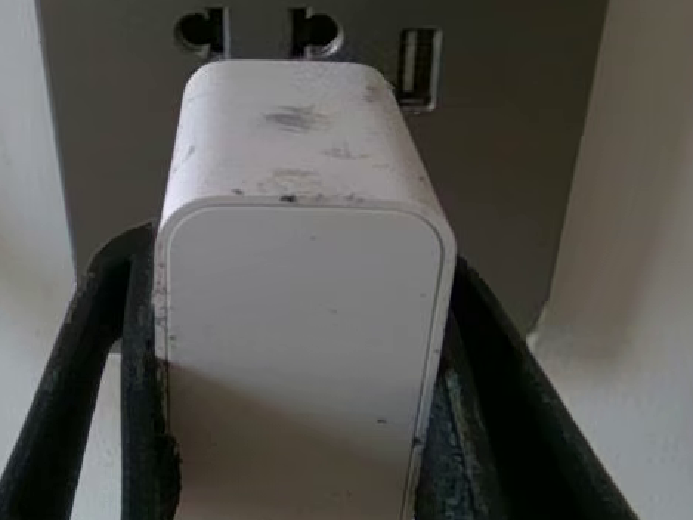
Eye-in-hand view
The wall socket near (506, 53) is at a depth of 0.143 m.
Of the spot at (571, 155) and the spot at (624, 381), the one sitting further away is the spot at (624, 381).
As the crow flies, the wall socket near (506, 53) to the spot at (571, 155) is 0.020 m.
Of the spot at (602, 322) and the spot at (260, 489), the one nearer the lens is the spot at (260, 489).
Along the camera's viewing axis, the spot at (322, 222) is 0.094 m out.
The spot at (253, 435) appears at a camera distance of 0.105 m.
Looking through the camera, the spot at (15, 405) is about 0.196 m away.
